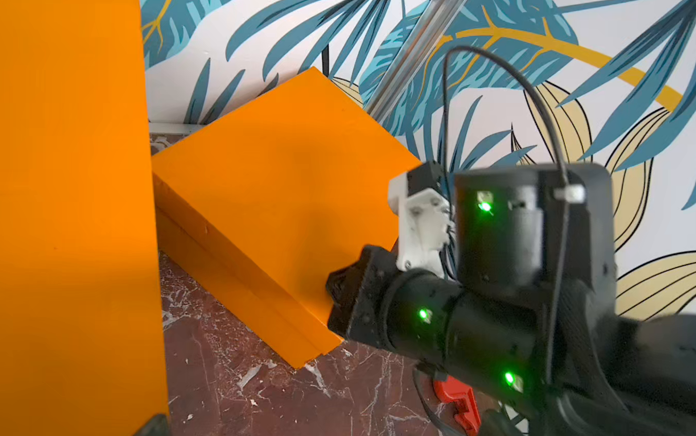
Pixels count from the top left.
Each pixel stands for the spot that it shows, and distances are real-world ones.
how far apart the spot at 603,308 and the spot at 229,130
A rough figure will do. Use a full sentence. The spot at 603,308 and the spot at 229,130 are 0.37 m apart.
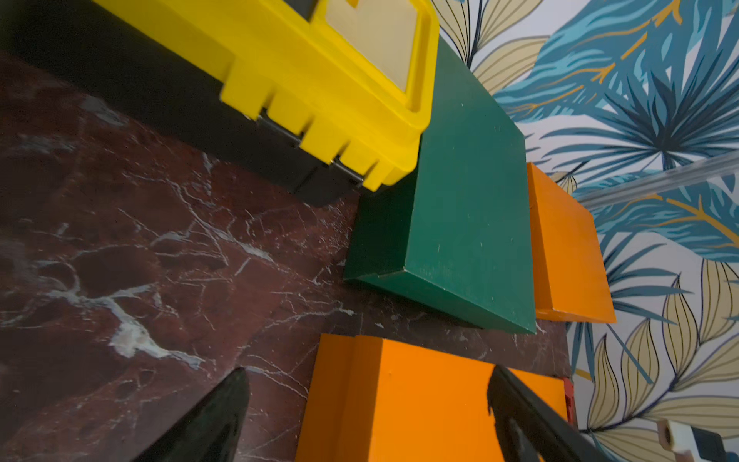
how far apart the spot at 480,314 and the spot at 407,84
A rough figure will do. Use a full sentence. The spot at 480,314 and the spot at 407,84 are 0.26 m apart.
